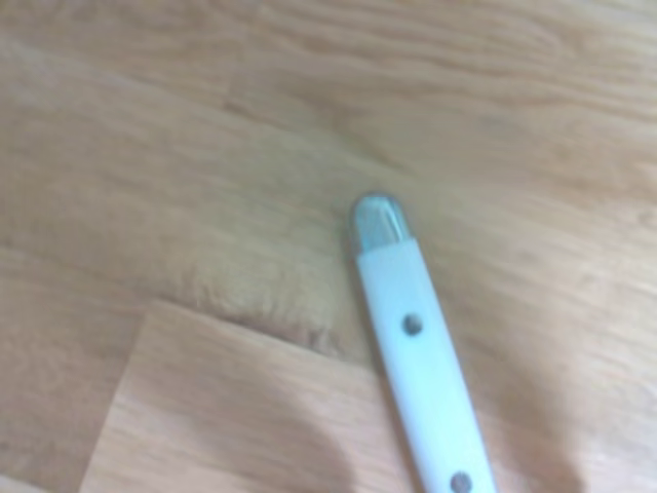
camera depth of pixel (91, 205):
6 inches
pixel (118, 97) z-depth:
6 inches
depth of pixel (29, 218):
6 inches
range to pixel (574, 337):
6 inches
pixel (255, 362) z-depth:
6 inches
